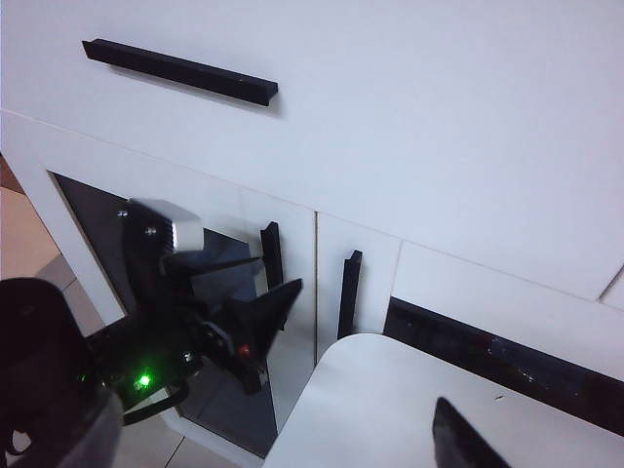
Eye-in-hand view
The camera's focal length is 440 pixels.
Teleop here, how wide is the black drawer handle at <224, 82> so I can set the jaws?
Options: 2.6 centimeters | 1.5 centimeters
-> 1.5 centimeters
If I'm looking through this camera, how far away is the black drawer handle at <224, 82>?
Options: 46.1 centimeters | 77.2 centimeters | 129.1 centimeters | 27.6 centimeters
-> 27.6 centimeters
